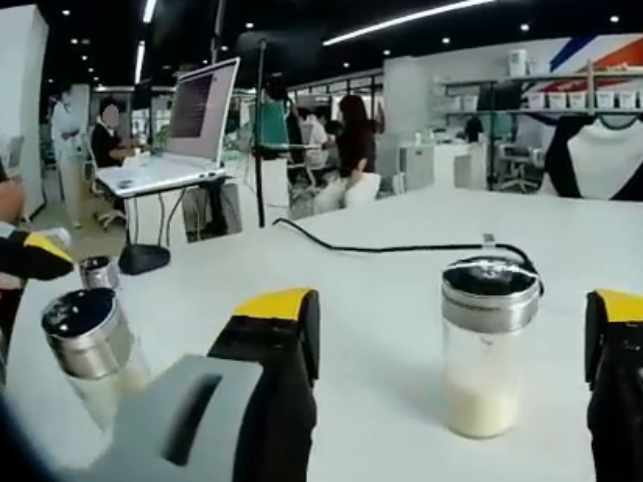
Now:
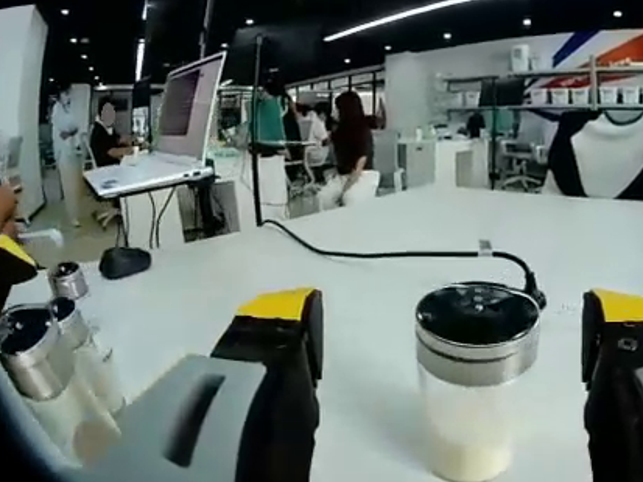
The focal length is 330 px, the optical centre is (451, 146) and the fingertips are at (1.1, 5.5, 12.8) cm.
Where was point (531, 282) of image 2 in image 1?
[531, 268]
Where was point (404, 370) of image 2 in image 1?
[414, 351]
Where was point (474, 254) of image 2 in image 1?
[478, 246]
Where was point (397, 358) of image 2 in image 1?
[409, 342]
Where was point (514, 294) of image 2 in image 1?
[519, 271]
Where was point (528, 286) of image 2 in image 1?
[529, 270]
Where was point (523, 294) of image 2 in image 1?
[527, 273]
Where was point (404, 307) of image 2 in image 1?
[415, 294]
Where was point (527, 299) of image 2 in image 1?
[530, 275]
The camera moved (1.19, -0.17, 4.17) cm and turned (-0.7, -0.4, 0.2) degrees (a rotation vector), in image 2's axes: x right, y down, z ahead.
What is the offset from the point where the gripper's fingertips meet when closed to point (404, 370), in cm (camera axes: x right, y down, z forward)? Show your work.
Same point in image 1: (414, 351)
Lens distortion: too large to triangulate
Depth by eye ≈ 22.3 cm
Right of the camera ≈ -3.9 cm
Down from the camera ≈ 18.5 cm
Offset = (right, down, depth) - fingertips = (-3.9, 18.5, 22.3) - (1.1, 5.5, 12.8) = (-5.0, 13.0, 9.5) cm
Would closing now pinch that exact spot? no
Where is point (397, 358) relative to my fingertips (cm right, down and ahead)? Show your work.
Same point in image 1: (409, 342)
Lens distortion: too large to triangulate
Depth by eye ≈ 23.9 cm
Right of the camera ≈ -4.6 cm
Down from the camera ≈ 18.3 cm
Offset = (right, down, depth) - fingertips = (-4.6, 18.3, 23.9) - (1.1, 5.5, 12.8) = (-5.7, 12.8, 11.1) cm
Would closing now pinch that exact spot? no
